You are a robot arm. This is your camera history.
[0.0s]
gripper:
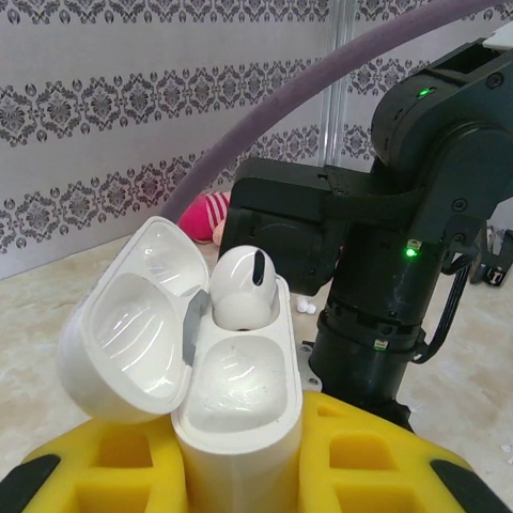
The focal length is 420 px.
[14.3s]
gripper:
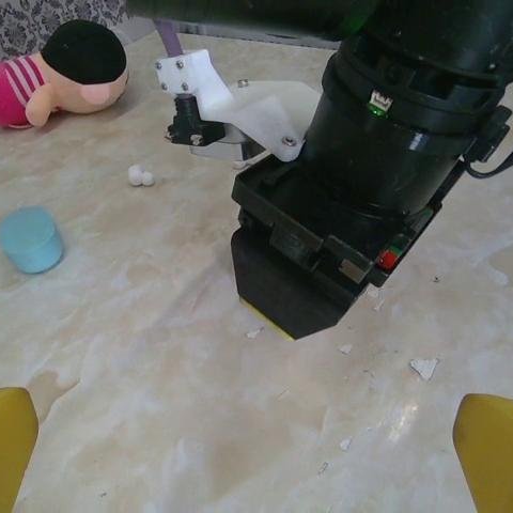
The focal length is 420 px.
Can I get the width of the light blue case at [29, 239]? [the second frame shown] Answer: Roughly 3.9 cm.
